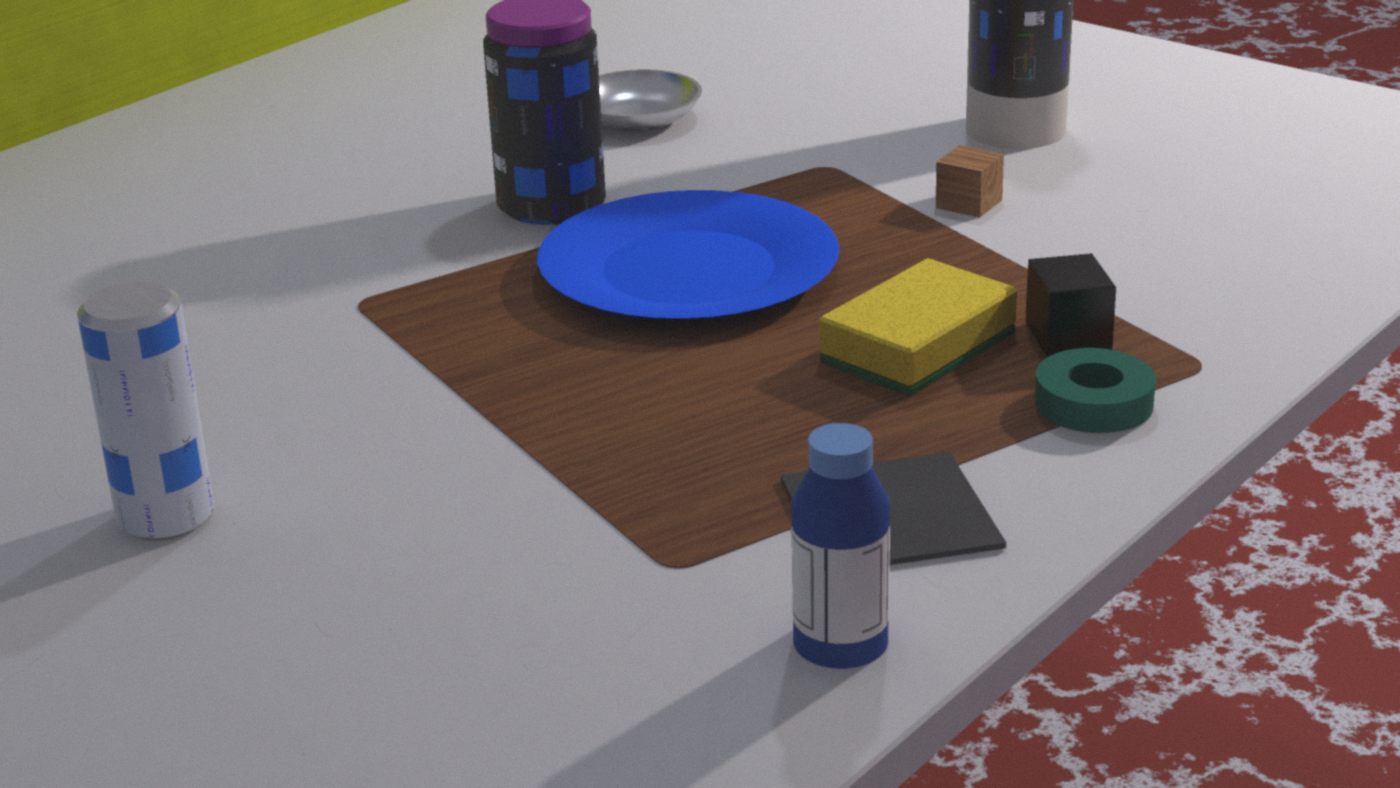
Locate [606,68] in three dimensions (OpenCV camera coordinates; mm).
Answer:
(-77, -269, 1803)

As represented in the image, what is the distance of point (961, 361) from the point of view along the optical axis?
132.3 cm

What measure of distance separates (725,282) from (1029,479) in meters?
0.30

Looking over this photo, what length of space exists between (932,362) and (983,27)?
15.45 inches

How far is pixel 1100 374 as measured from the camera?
4.220ft

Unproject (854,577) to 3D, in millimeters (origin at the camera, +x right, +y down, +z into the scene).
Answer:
(73, 87, 1034)

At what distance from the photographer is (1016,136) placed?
1620 millimetres

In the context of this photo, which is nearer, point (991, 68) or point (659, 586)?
point (659, 586)

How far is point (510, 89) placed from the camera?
148.1 centimetres

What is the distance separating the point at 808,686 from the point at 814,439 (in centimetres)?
12.1

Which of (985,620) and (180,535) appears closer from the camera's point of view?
(985,620)

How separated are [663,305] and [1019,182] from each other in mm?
325

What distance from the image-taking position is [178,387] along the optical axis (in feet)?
3.76

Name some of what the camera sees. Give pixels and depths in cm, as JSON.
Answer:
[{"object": "can", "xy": [146, 409], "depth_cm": 113.9}, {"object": "sponge", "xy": [917, 326], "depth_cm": 130.4}]

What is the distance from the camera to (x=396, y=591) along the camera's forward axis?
1131mm

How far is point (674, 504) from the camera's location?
1.20 meters

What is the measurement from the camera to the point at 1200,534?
2349 mm
